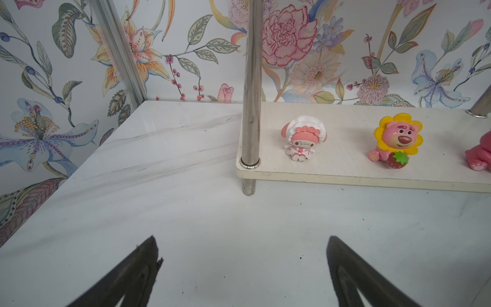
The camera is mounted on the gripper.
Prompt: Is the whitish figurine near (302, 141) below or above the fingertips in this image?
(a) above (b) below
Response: (a) above

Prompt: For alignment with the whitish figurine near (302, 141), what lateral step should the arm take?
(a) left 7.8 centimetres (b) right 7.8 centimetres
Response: (b) right 7.8 centimetres

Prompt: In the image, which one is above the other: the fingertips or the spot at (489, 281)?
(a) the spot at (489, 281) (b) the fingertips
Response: (b) the fingertips

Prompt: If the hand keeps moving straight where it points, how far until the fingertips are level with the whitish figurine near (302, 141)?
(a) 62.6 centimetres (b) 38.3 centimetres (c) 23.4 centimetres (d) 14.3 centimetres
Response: (d) 14.3 centimetres

